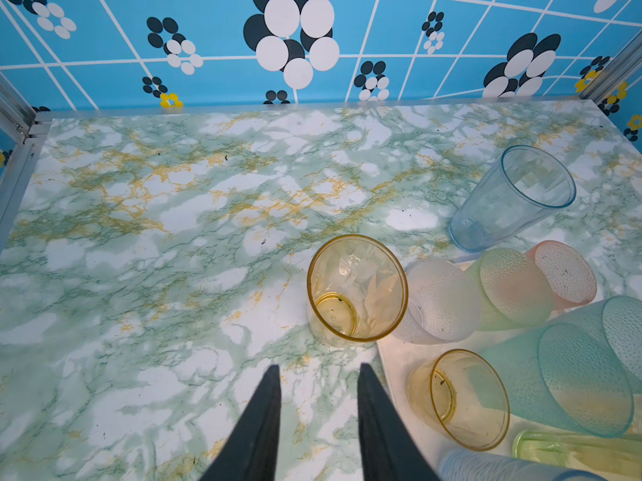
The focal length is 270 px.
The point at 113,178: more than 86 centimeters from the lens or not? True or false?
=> false
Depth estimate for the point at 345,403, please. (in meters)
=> Around 0.310 meters.
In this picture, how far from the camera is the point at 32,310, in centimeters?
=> 30.9 centimeters, roughly.
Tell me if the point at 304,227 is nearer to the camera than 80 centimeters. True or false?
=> true
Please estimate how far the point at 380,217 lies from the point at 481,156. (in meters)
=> Close to 0.248 meters.
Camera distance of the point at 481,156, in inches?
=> 19.6 inches from the camera.
